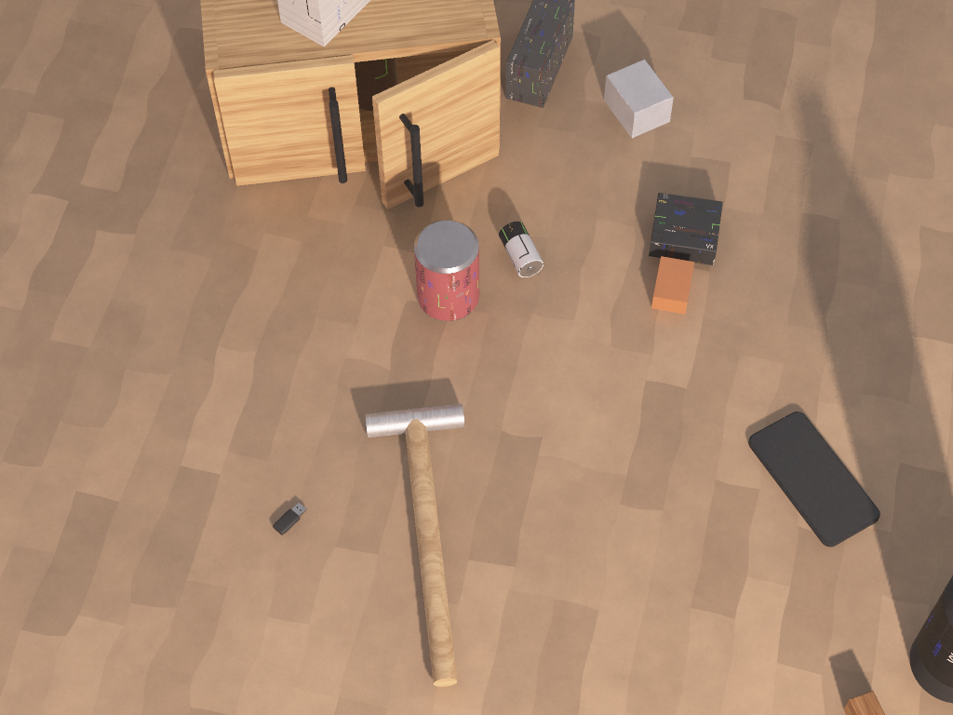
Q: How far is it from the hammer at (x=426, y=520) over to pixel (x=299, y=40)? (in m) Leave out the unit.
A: 0.58
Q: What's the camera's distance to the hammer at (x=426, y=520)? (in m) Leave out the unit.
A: 1.83
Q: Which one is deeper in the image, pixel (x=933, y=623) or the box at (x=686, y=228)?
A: box at (x=686, y=228)
